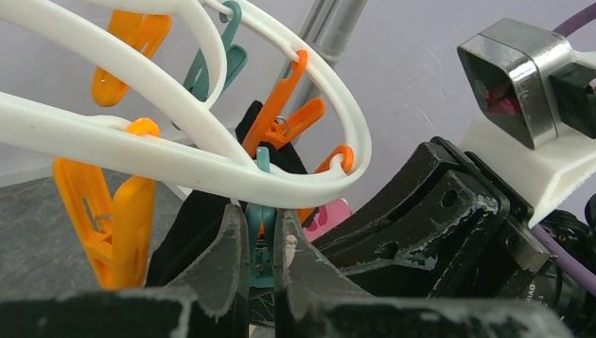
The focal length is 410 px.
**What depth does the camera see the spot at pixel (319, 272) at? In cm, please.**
8.6 cm.

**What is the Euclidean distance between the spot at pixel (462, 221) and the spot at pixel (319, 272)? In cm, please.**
9.3 cm.

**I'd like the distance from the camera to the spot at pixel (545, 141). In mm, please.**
165 mm.

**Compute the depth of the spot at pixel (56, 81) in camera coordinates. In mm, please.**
513 mm.

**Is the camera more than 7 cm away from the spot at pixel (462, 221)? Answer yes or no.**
Yes.

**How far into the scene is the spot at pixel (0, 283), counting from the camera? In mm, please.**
455 mm.

